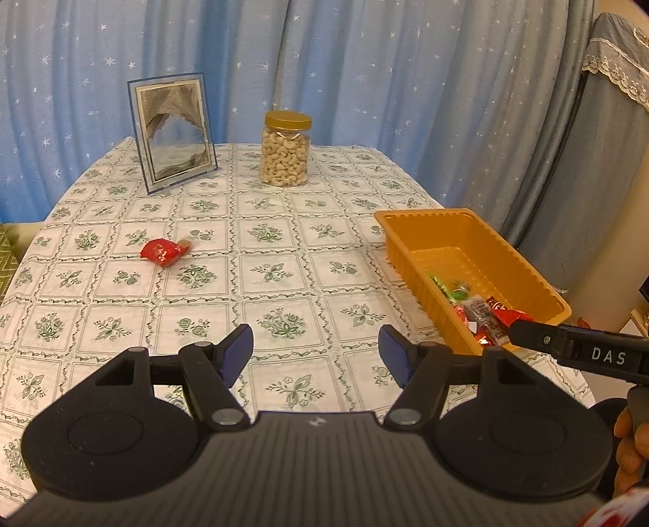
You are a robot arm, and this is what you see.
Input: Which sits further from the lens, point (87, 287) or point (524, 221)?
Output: Farther: point (524, 221)
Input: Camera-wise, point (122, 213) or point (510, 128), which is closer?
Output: Closer: point (122, 213)
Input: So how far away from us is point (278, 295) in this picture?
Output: 36.7 cm or so.
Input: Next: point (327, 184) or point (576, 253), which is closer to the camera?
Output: point (327, 184)
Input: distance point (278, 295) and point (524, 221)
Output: Around 133.1 cm.
